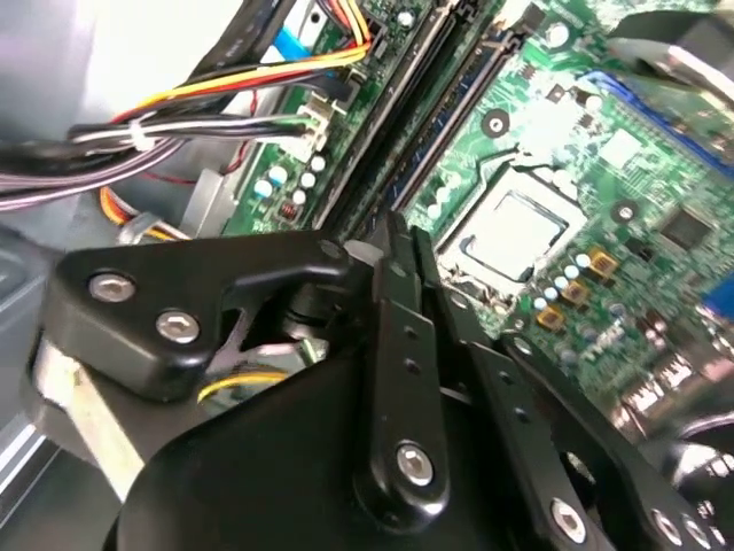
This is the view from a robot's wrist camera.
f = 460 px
Question: Is distance camera to the point at <679, 264> smaller than 150 millimeters?
Options: No | Yes
Answer: No

Question: Range to the point at <486, 452>?
Options: 81 millimeters | 137 millimeters | 231 millimeters
Answer: 81 millimeters

Question: Farther one, the point at <677, 161> or the point at <710, 122>?
Options: the point at <677, 161> | the point at <710, 122>
Answer: the point at <677, 161>

Question: In this photo, does the point at <59, 95> lie less than 400 millimeters from the point the shot was taken from?
Options: No | Yes
Answer: Yes

Question: What is the distance between the point at <679, 264> and the point at <486, 452>, measured point to point?
Options: 69 millimeters | 116 millimeters | 327 millimeters | 195 millimeters
Answer: 195 millimeters

Question: Is the point at <517, 450> more distant from the camera than 200 millimeters?
Options: Yes | No
Answer: No

Question: How far away from the viewer does the point at <281, 348> sit?
Options: 244 millimeters | 110 millimeters | 164 millimeters
Answer: 110 millimeters

